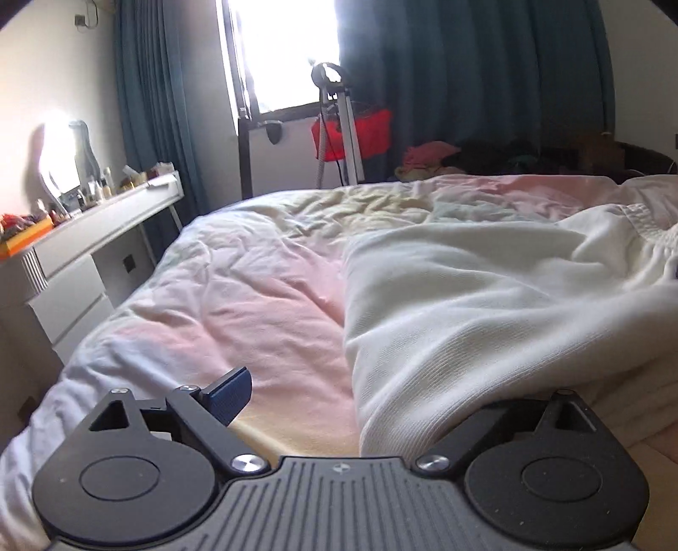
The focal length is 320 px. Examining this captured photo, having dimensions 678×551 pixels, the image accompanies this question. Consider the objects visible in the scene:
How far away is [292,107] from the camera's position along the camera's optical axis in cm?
159.0

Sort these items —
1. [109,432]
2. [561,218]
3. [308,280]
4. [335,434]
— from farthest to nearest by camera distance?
1. [561,218]
2. [308,280]
3. [335,434]
4. [109,432]

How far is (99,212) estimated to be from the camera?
38.37 inches

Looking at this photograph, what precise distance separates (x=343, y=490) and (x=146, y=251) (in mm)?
2168

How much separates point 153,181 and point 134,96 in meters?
0.716

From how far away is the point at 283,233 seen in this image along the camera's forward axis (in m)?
0.538

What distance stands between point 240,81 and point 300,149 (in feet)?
2.025

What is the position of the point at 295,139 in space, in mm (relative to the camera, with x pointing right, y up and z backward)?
(-264, 886, -1620)

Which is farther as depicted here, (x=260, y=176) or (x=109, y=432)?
(x=260, y=176)

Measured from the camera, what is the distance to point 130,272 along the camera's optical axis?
5.317 ft

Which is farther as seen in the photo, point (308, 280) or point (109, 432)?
point (308, 280)

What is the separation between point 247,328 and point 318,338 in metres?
0.076

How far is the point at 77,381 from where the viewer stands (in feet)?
0.821

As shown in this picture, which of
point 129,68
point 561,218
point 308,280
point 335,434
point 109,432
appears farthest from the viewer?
point 129,68

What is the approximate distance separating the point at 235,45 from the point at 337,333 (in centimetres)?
200.9

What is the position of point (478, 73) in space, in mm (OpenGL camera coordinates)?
(733, 1212, -1287)

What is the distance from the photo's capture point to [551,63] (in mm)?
1170

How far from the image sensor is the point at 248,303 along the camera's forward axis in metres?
0.345

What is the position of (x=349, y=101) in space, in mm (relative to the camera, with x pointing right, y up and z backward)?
(25, 751, -1057)

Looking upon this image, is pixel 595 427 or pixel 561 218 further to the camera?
pixel 561 218

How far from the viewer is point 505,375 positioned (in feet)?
0.297

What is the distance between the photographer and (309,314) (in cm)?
32.0

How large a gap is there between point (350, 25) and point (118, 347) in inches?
69.58
